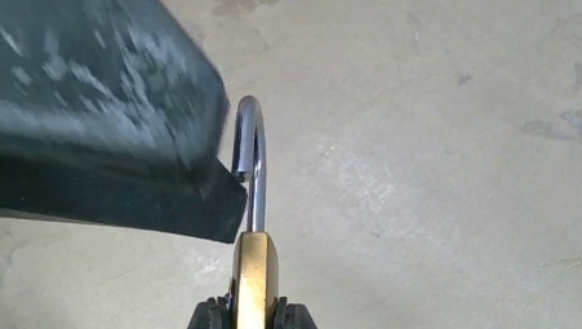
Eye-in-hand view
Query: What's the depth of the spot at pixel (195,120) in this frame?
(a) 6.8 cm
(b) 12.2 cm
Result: a
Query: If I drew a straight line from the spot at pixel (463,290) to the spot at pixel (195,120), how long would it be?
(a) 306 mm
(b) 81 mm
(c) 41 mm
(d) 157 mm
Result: a
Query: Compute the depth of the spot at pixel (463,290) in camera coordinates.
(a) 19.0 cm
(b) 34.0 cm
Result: b
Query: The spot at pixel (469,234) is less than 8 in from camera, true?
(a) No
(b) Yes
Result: a
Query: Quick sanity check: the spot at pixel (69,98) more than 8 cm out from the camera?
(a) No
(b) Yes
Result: a
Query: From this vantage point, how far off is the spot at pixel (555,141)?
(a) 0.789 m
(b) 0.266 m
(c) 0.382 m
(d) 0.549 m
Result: c
